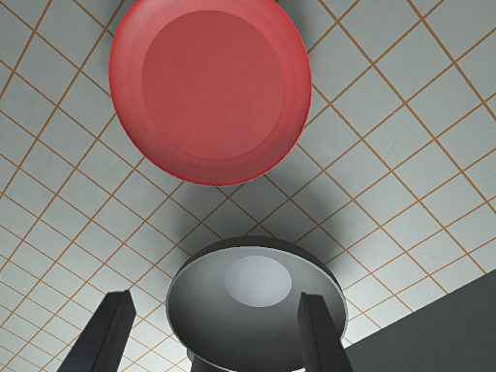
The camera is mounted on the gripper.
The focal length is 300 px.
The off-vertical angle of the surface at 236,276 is 90°.
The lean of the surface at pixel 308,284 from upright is 64°.
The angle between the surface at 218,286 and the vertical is 68°.
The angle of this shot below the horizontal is 63°.
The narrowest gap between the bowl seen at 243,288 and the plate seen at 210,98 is 61 mm.
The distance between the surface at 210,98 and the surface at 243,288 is 274 mm.
